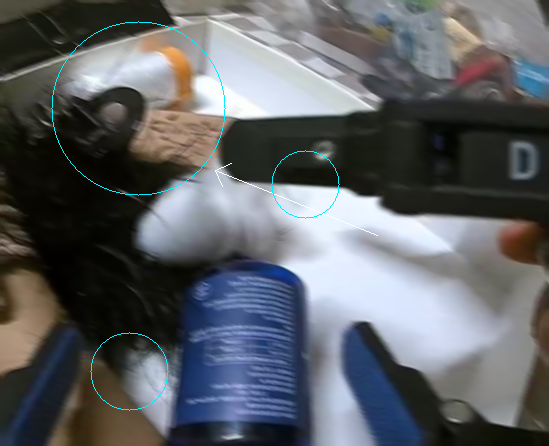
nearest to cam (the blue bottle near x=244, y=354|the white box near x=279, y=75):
the blue bottle
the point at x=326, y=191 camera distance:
27 cm
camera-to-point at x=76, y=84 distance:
23 cm
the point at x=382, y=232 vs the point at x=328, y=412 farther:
the point at x=382, y=232
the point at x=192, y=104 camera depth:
30 cm
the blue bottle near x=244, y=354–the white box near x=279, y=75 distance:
23 cm
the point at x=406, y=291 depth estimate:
23 cm
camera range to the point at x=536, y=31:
26 cm
